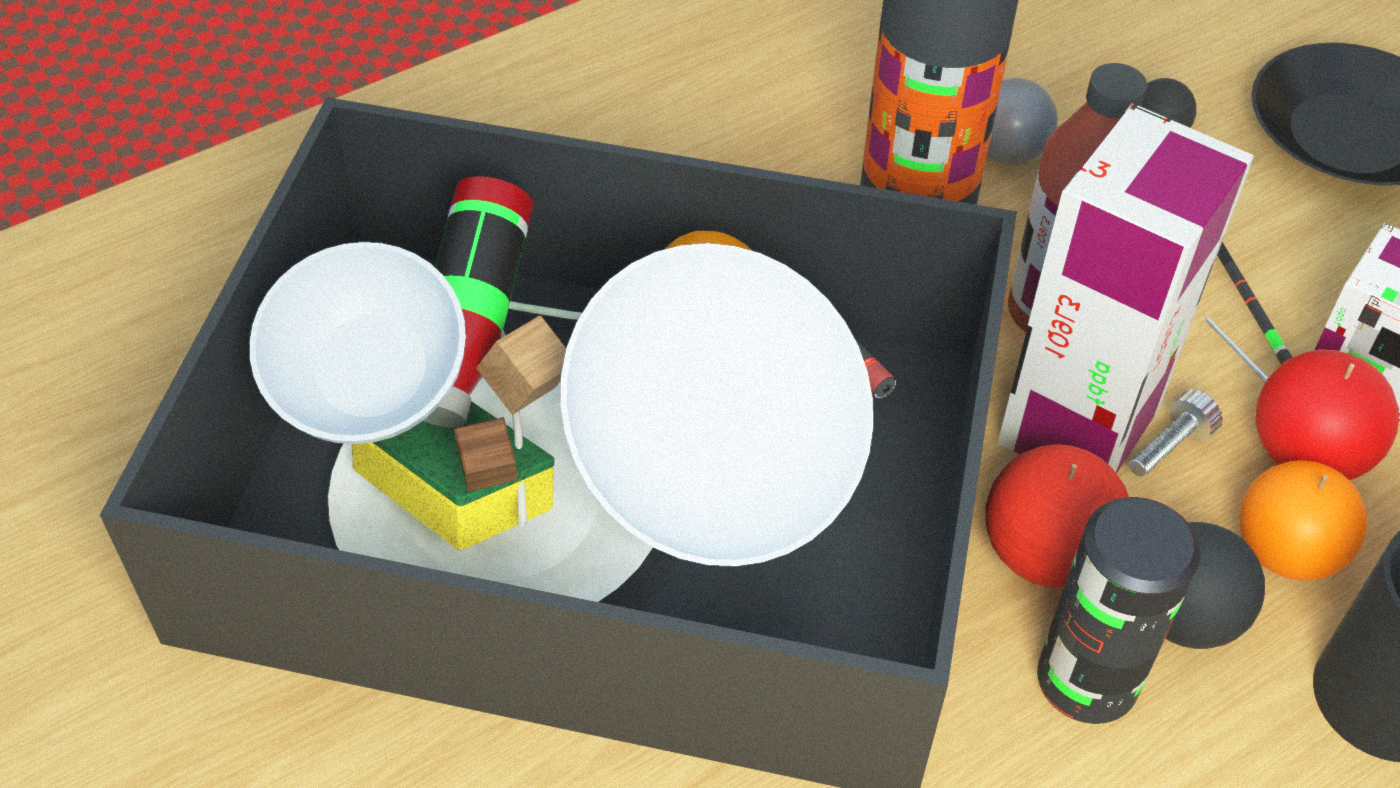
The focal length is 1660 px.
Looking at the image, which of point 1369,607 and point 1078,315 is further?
point 1078,315

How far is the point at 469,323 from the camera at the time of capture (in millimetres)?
880

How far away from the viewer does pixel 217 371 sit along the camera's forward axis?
34.09 inches

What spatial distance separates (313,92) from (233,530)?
4.798 ft

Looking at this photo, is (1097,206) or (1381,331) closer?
(1097,206)

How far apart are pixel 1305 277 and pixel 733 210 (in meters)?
0.377

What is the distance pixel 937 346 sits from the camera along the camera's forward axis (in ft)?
3.290

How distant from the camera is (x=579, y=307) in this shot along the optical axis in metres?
1.021

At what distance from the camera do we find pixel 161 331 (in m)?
1.008

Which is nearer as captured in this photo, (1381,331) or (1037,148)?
(1381,331)

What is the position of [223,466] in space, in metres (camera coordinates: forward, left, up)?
(0.896, 0.257, -0.039)

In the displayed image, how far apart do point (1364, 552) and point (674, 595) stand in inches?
15.08

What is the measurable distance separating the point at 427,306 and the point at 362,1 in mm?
1494

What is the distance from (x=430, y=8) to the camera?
2247 millimetres

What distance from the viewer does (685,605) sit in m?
0.890

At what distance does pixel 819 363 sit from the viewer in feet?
2.910

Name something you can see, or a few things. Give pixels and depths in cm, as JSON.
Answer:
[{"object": "cube", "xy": [524, 365], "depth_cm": 86.0}, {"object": "bolt", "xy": [1187, 423], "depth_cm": 95.1}]

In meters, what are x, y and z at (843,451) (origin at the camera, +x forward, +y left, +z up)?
(0.873, -0.075, -0.030)
